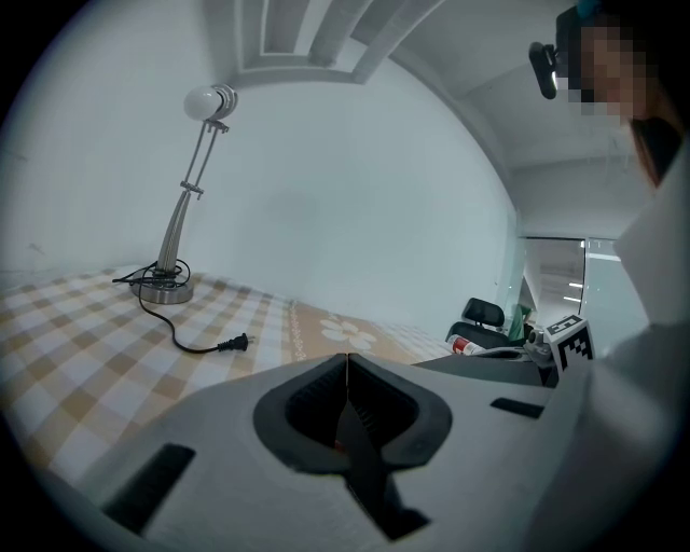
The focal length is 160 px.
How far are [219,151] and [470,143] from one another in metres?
1.752

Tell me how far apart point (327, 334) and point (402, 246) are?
0.544m

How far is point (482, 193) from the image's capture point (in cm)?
103.9

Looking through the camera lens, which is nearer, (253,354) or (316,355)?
(253,354)

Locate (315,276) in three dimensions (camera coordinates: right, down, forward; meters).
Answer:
(-0.111, 0.007, 0.595)

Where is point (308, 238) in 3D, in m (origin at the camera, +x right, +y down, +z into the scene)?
(-0.131, -0.129, 0.568)

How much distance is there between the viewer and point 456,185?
877 millimetres

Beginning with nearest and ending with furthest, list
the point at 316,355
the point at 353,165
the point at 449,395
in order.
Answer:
the point at 449,395 → the point at 316,355 → the point at 353,165

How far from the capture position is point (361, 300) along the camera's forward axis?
68.5cm

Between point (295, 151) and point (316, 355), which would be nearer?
point (316, 355)

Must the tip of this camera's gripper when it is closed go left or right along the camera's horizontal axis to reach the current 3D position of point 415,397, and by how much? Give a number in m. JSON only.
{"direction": "right", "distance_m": 0.021}

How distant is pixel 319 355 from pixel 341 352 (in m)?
0.059

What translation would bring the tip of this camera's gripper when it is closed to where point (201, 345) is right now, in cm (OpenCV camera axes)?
(-22.8, 5.5, 7.8)

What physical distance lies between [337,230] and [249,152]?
438 mm

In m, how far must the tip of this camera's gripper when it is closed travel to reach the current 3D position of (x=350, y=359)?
0.011

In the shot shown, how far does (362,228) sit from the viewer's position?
2.120ft

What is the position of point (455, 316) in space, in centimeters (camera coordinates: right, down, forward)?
(78.9, 30.0, 101.4)

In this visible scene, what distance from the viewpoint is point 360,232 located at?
644 mm

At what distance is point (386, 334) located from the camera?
556 mm

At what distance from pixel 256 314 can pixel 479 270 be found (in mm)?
1498

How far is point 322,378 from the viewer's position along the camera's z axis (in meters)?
0.081

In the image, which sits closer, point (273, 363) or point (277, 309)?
point (273, 363)

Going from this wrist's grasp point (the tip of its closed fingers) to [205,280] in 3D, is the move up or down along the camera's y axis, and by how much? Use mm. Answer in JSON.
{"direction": "up", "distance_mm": 35}

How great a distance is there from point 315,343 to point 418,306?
68.1 centimetres

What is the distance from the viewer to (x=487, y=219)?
1.103 m

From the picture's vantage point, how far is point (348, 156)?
582 mm

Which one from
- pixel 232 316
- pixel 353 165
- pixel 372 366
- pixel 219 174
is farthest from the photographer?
pixel 353 165
